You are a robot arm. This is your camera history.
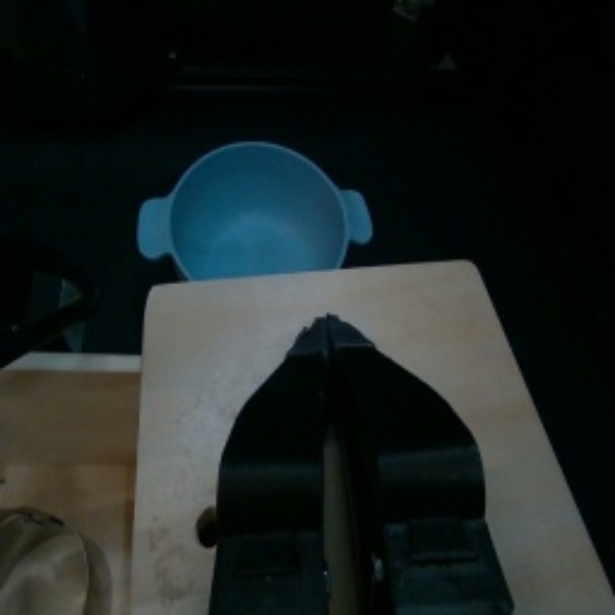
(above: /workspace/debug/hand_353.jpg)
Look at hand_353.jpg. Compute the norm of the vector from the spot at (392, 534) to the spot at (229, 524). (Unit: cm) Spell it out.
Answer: Three centimetres.
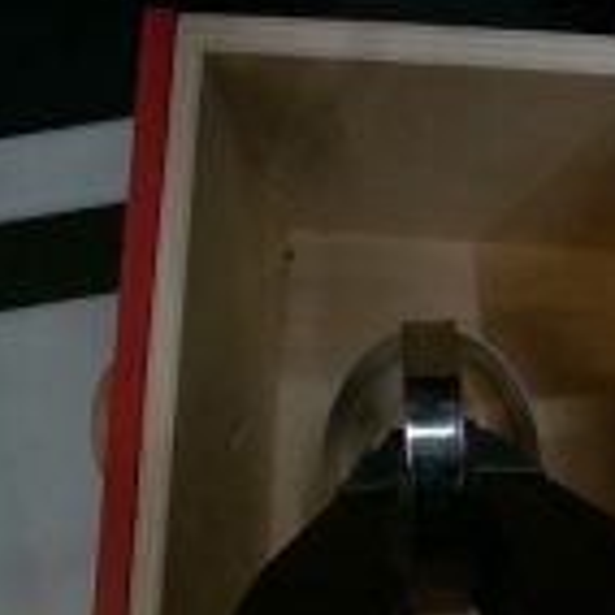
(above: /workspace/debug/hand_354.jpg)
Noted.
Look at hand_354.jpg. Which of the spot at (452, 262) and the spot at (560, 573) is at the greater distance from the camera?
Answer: The spot at (452, 262).
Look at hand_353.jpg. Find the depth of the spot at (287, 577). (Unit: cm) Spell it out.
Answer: Seven centimetres.
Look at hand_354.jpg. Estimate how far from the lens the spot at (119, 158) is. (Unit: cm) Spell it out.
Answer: Twenty-three centimetres.
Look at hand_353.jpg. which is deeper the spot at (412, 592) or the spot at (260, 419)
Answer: The spot at (260, 419).
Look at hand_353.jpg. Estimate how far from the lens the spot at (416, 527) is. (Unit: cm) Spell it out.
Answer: Seven centimetres.
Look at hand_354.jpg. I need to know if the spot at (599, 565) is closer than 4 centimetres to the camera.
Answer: No.
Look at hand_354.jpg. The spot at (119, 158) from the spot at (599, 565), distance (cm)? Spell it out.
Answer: Nineteen centimetres.
